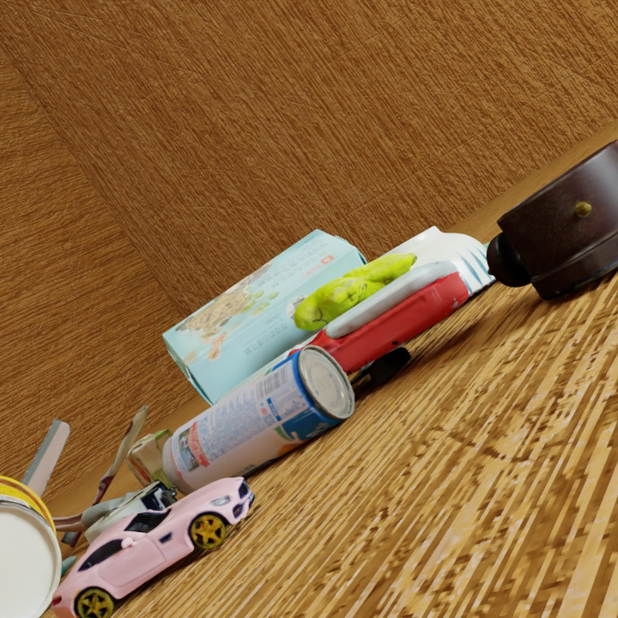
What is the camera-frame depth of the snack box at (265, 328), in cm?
66.4
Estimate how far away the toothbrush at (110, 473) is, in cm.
79.0
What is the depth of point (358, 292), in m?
0.591
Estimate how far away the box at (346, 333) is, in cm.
56.8
